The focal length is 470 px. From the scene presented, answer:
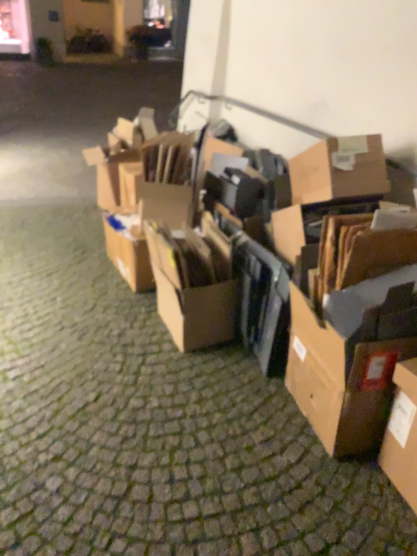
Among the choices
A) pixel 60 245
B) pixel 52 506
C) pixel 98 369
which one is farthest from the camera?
pixel 60 245

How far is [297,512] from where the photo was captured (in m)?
1.48

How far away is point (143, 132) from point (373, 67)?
1935mm

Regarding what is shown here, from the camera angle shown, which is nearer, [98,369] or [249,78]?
[98,369]

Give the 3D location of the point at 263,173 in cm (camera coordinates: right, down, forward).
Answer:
(28, -51, 241)

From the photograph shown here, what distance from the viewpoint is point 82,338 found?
2260mm

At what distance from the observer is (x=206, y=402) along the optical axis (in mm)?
1908

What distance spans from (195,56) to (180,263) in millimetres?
2548

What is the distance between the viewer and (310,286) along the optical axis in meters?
1.73

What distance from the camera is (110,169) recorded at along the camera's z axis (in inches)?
138

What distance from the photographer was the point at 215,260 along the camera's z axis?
210 centimetres

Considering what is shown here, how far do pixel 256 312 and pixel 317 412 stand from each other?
52 centimetres

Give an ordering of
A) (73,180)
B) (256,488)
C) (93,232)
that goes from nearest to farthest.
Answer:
(256,488) → (93,232) → (73,180)

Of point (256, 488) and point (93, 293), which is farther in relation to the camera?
point (93, 293)

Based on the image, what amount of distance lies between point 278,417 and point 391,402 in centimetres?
46

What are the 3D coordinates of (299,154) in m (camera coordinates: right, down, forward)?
(0.40, -0.52, 2.06)

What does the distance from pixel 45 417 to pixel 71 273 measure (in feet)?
3.99

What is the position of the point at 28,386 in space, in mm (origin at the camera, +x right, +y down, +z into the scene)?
(-738, 471, 1921)

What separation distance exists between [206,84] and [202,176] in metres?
1.45

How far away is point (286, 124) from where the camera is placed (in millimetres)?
2887

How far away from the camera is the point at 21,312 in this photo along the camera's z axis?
2.43 metres

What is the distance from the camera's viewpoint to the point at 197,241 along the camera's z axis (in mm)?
2100

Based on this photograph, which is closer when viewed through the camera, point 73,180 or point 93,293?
point 93,293
